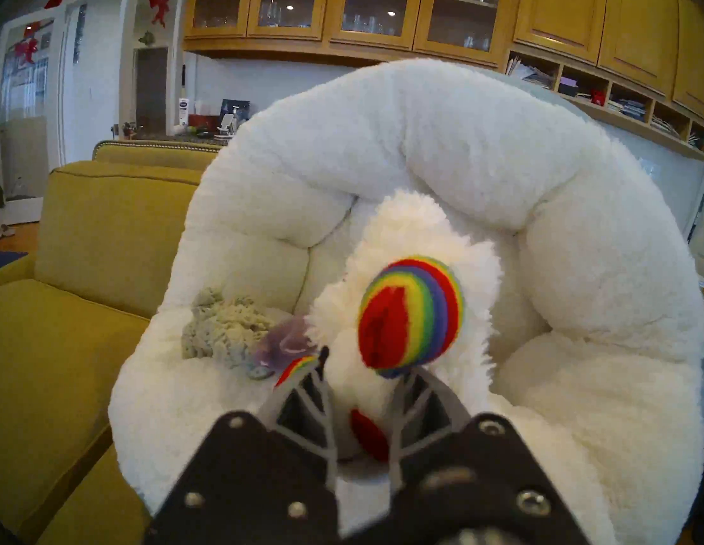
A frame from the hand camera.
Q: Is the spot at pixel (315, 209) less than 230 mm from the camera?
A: No.
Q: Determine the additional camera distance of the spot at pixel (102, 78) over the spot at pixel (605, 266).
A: 2325 mm.
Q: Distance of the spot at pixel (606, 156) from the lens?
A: 165 mm.
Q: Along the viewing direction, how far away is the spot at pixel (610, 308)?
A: 176 mm.
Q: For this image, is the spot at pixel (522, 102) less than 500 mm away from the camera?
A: Yes.
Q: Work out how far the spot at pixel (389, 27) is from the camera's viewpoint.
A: 1366 mm.
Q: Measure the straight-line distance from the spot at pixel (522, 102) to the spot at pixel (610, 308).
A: 150 mm.
